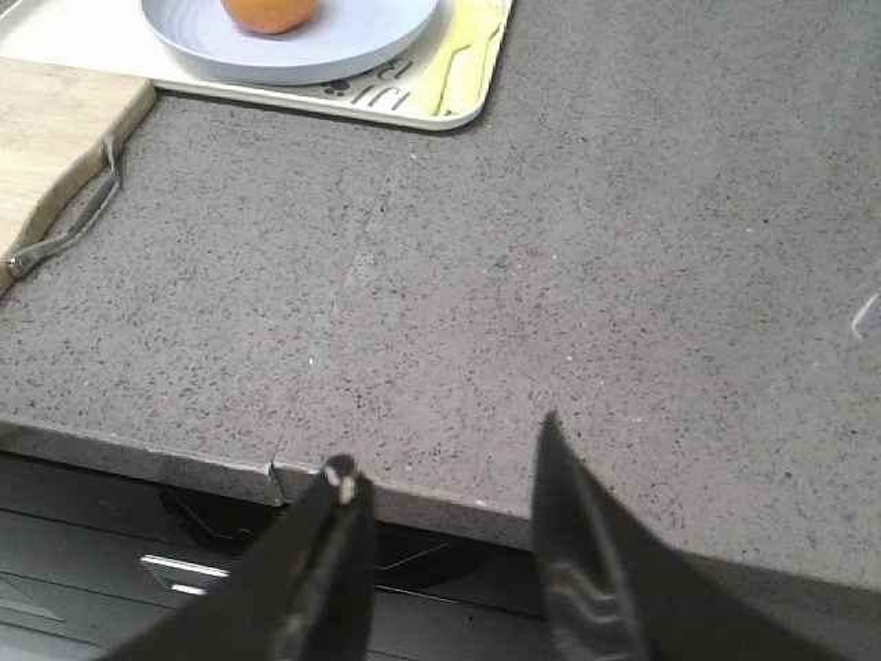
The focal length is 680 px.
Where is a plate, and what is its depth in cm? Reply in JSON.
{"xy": [350, 35], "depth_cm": 53.3}
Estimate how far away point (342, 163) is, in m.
0.44
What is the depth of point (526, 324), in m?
0.36
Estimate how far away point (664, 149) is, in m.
0.46
